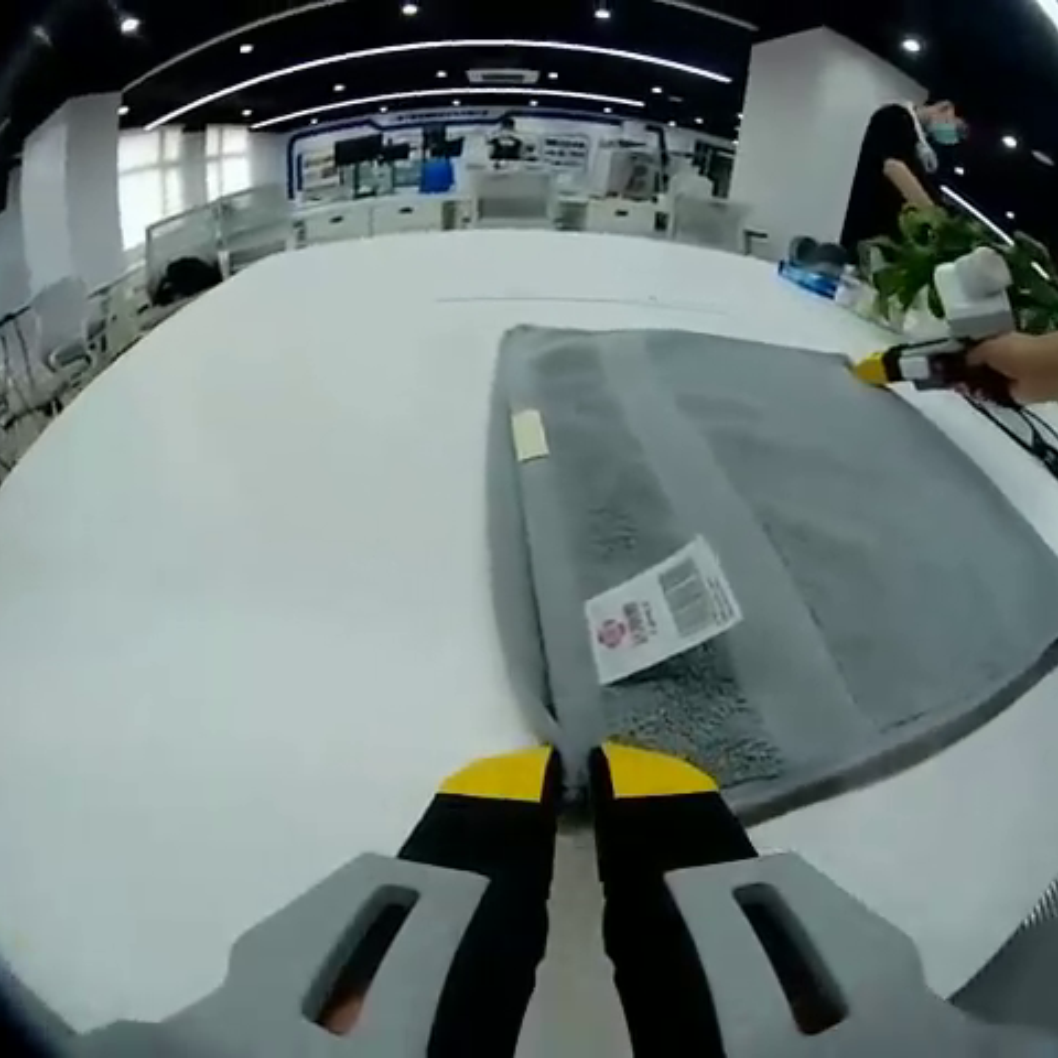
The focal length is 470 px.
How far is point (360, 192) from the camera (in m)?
3.70
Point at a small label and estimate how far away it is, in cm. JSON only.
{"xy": [530, 439], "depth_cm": 22.8}
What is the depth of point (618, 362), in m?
0.31
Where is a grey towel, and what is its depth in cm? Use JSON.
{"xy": [902, 596], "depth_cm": 17.5}
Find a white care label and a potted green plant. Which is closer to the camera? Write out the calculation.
White care label: pixel (671, 607), depth: about 14.0 cm
Potted green plant: pixel (935, 236), depth: about 48.0 cm
Comparison: 14.0 < 48.0
Answer: white care label
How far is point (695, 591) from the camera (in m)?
0.14
